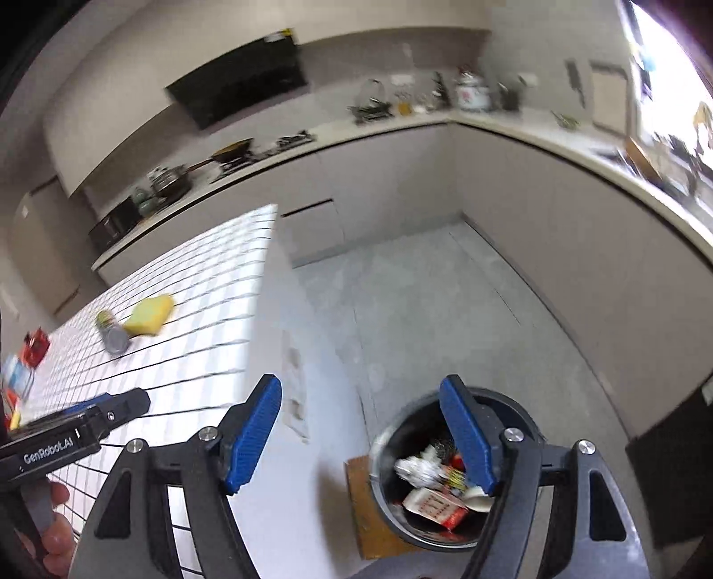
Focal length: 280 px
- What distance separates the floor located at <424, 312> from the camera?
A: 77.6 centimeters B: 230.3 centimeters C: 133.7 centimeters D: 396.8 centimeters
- C
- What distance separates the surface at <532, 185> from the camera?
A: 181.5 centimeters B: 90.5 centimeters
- B
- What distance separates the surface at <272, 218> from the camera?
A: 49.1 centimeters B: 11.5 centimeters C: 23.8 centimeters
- A
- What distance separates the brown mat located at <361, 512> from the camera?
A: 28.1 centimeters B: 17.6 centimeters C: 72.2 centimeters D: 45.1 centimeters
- D
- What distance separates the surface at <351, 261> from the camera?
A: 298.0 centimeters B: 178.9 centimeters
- B
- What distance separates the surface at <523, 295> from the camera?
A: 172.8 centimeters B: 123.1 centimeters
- B
